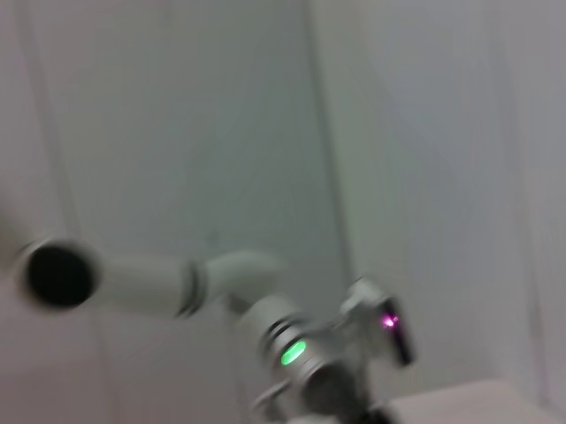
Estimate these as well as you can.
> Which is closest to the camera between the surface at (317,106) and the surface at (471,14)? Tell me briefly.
Should be the surface at (471,14).
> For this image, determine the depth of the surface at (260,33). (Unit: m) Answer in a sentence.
It's about 1.36 m away.
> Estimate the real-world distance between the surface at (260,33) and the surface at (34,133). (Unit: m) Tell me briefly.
Roughly 0.61 m.
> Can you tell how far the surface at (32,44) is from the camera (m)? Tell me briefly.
About 1.30 m from the camera.
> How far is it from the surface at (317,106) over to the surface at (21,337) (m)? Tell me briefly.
Looks like 0.99 m.
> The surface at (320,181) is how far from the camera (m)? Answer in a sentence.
I'd say 1.42 m.
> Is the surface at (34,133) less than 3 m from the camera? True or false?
true
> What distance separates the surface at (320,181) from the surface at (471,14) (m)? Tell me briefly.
0.76 m
